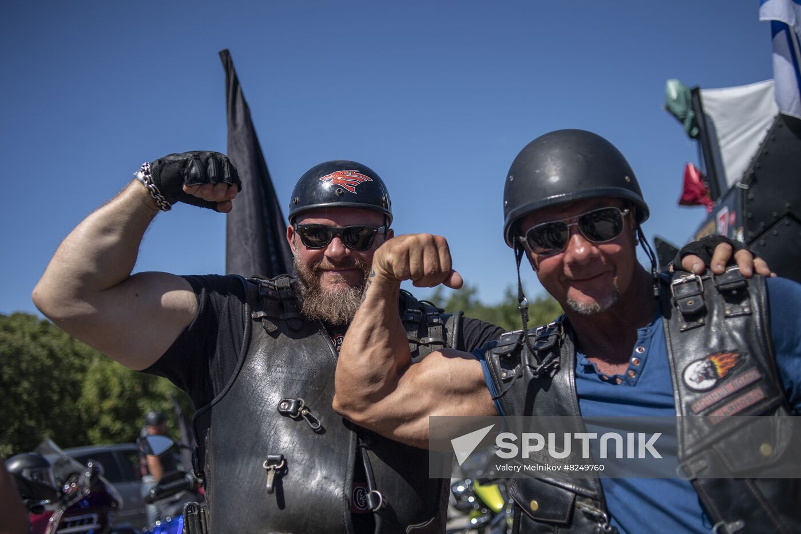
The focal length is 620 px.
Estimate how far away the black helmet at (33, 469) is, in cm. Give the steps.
Endpoints: (5, 461), (53, 476)
Actual span: about 35.3 cm
Apparent span = sqrt((53 - 5)^2 + (476 - 461)^2) = 50 px
Distance = focal length * actual span / apparent span = 620 * 35.3 / 50 = 437.7 cm
